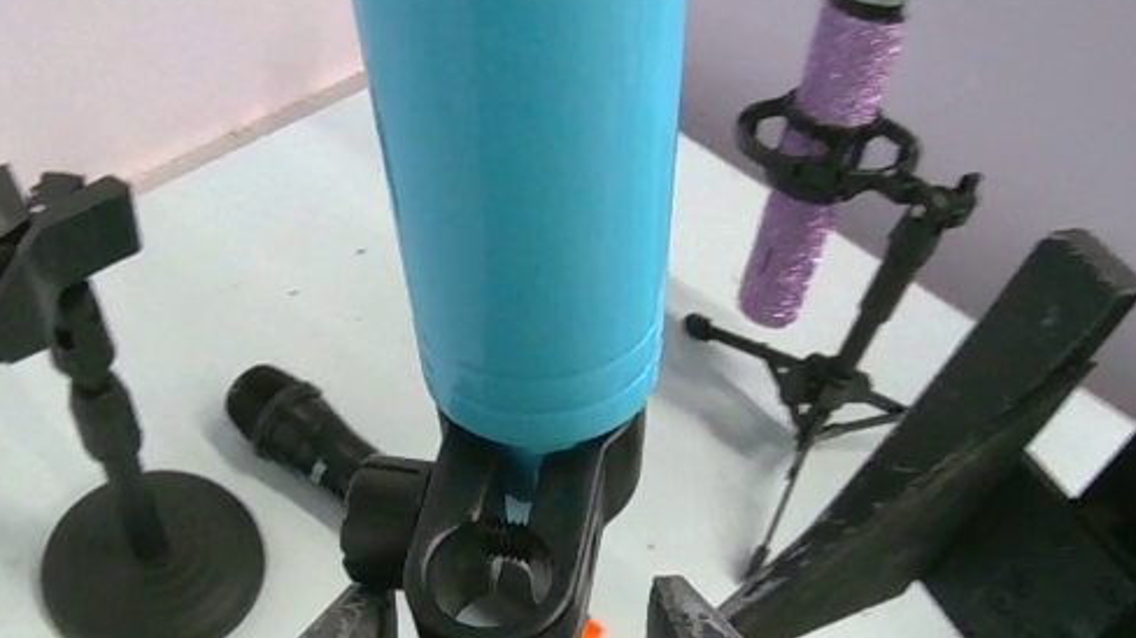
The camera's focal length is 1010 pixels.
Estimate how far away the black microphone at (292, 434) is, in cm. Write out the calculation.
True size: about 4.5 cm
Endpoints: (273, 462), (321, 393)
Size in the image = sqrt((321 - 273)^2 + (462 - 393)^2) = 84 px
Depth = focal length * true size / size in the image = 1010 * 4.5 / 84 = 54.1 cm
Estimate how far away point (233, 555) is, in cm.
51.7
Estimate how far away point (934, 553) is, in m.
0.25
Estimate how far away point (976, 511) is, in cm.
23.9
